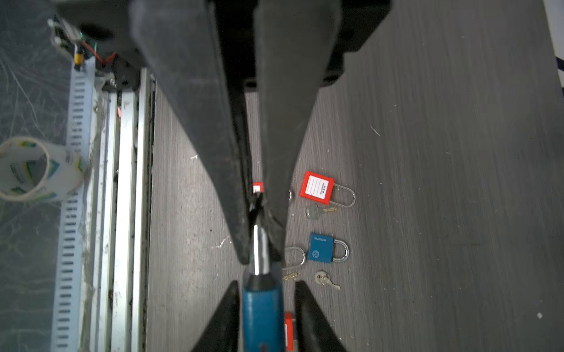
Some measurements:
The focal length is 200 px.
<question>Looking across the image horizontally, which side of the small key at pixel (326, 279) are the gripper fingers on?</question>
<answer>Left.</answer>
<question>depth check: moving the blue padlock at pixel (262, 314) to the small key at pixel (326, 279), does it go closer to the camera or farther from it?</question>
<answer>Farther.</answer>
